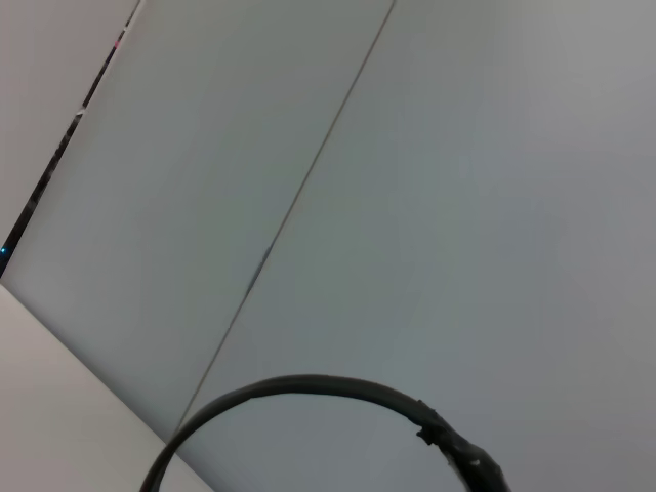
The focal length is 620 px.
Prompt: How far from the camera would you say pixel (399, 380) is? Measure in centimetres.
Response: 47.5 cm

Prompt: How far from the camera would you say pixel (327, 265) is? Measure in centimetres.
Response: 53.6 cm

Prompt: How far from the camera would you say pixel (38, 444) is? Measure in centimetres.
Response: 45.2 cm

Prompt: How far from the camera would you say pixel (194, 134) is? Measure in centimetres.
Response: 66.9 cm

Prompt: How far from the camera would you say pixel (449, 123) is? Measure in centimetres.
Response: 50.9 cm

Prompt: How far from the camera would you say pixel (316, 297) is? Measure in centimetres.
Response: 53.3 cm

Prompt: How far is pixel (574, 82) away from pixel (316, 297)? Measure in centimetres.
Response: 26.4 cm

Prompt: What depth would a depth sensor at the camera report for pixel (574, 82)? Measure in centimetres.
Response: 46.3 cm

